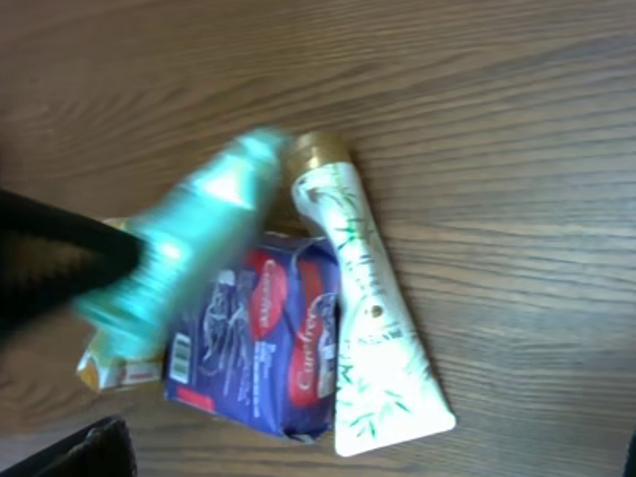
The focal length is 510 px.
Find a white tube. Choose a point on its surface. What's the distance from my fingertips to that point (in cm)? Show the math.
Where the fingertips would meet: pixel (375, 446), depth ≈ 9.5 cm
White tube: pixel (392, 411), depth ≈ 31.8 cm
Forward = object depth - fingertip depth = 31.8 - 9.5 = 22.3 cm
Right of the fingertips ≈ 1.0 cm
Down from the fingertips ≈ 6.0 cm
Distance = √(forward² + right² + down²) = √(22.3² + 1.0² + 6.0²) = 23.1 cm
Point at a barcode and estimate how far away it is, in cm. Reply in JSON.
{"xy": [183, 345], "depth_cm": 35.3}
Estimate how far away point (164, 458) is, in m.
0.424
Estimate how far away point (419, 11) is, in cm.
37.2
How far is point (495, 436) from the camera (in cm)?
32.1
